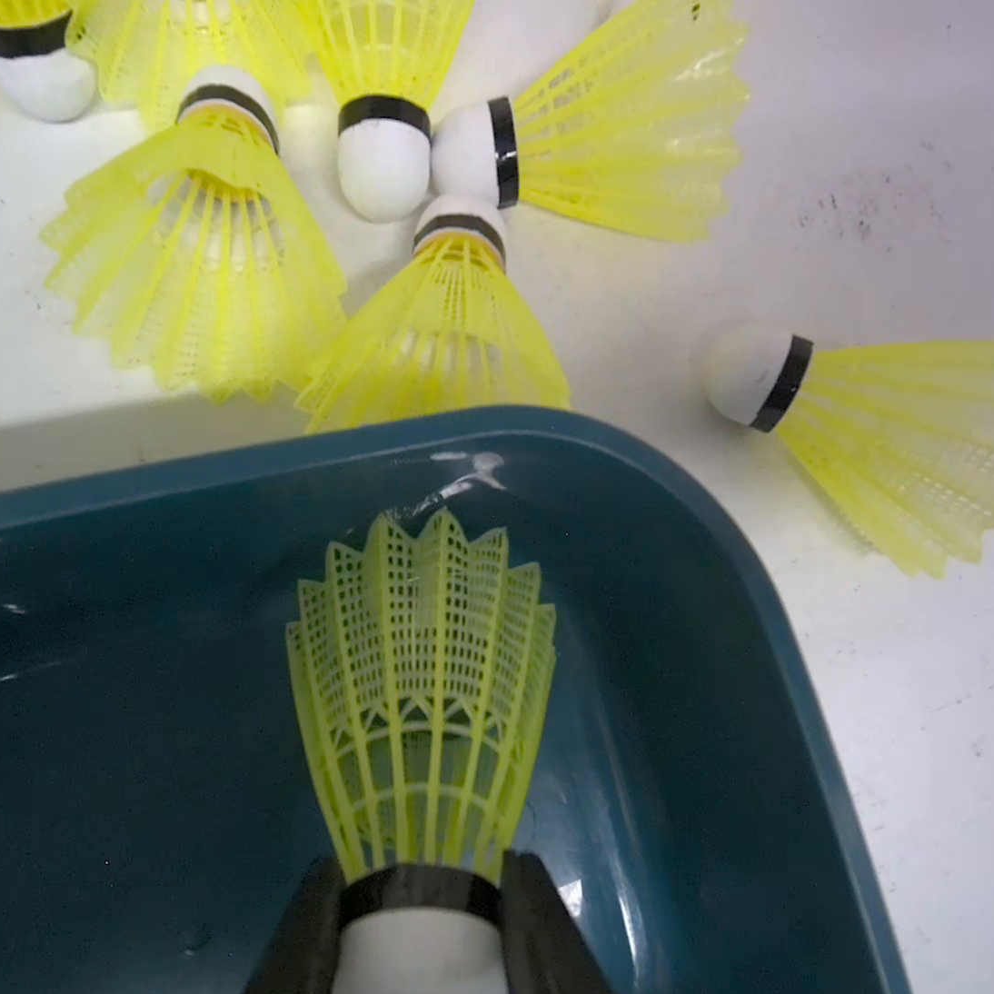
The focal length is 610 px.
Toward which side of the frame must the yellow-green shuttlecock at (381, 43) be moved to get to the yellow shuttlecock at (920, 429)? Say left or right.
right
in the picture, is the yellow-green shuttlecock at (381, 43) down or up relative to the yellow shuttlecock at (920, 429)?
up
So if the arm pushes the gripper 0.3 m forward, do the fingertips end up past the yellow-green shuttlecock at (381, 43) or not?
yep
